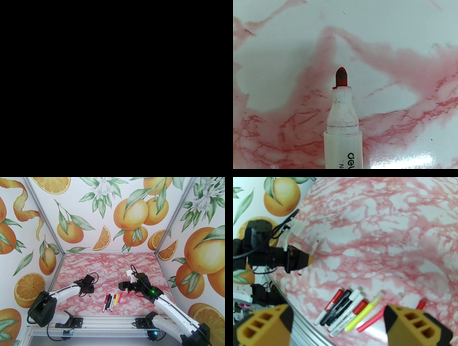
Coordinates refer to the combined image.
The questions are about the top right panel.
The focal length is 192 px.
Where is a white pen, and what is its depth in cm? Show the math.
Pixel: (343, 136)
Opposite edges: (324, 156), (362, 156)
Size in pixels = 362 − 324 = 38 px
Actual size ≈ 1.5 cm
Distance from the camera = focal length × actual size ÷ size in pixels = 192 × 1.5 ÷ 38 = 7.6 cm
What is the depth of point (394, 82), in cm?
10.6
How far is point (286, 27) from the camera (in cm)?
9.5
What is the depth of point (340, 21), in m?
0.098
